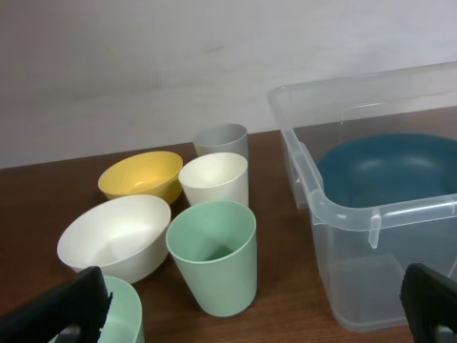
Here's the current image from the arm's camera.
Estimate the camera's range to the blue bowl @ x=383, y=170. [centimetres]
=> 41.1 cm
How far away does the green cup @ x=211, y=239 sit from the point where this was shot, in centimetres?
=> 29.6 cm
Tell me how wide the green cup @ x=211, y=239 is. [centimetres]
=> 6.4 cm
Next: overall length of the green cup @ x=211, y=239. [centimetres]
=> 9.6 cm
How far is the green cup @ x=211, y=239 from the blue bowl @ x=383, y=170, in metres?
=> 0.249 m
